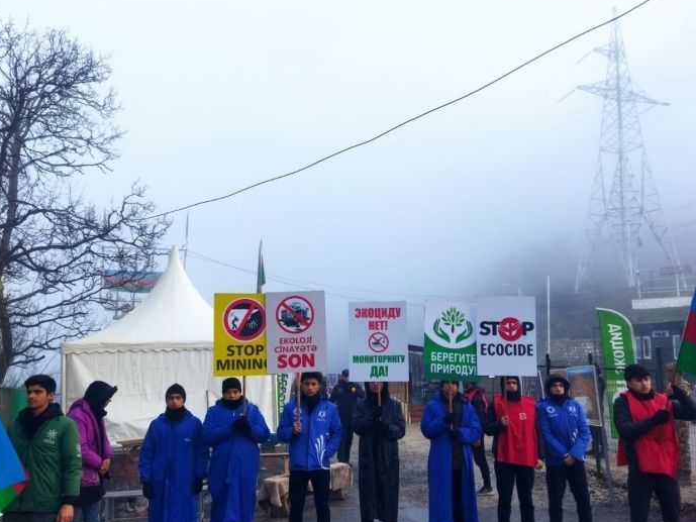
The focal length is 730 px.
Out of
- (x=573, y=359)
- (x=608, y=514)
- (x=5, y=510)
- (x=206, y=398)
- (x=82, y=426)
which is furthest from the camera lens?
(x=573, y=359)

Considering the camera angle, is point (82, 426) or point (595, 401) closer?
point (82, 426)

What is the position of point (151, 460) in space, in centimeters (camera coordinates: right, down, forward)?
(-187, 190, 693)

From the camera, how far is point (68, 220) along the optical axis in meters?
16.0

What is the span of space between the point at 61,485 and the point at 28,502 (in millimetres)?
239

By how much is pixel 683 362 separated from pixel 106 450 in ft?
18.0

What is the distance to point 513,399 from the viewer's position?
25.0 feet

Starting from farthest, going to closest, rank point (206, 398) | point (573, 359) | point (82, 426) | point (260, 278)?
point (573, 359) → point (260, 278) → point (206, 398) → point (82, 426)

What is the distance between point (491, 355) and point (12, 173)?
13.3m

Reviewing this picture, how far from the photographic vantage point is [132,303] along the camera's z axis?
71.3 feet

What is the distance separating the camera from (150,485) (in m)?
6.84

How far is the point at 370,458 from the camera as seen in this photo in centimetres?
731

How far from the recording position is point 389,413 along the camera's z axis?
727 cm

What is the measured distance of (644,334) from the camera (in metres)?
34.2

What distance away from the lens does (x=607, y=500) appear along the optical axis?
9.98m

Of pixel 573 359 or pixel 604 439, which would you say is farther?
pixel 573 359

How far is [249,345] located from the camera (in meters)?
7.65

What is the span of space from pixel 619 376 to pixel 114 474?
7357 millimetres

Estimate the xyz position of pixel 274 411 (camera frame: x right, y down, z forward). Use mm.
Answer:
(-1433, 2932, 14158)

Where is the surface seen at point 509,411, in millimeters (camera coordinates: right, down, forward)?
(1684, 1570, 7559)

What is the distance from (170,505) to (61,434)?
171 centimetres

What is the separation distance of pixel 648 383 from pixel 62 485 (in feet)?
15.9

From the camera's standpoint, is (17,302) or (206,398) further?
(17,302)
